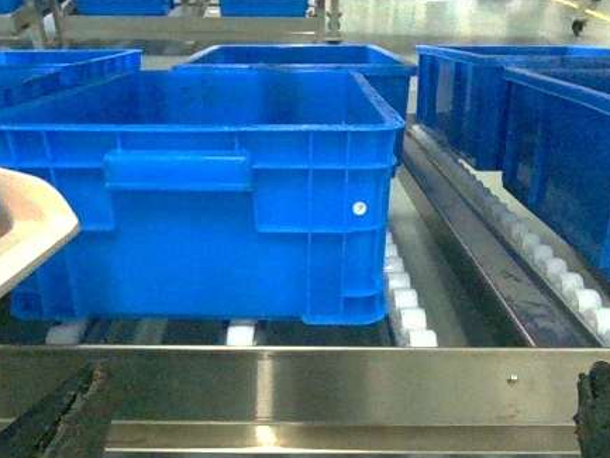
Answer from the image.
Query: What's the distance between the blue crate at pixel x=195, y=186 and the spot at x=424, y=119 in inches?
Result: 33.0 inches.
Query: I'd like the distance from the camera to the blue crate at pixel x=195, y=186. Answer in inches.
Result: 15.4 inches.
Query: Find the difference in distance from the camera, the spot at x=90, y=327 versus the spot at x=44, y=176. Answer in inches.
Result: 2.5 inches.
